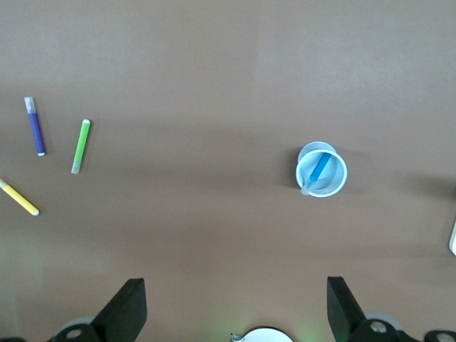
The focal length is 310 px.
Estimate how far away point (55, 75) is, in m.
0.668
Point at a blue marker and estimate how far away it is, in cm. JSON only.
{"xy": [29, 100], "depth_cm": 68.1}
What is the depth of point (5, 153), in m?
0.729
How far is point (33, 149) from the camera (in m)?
0.718
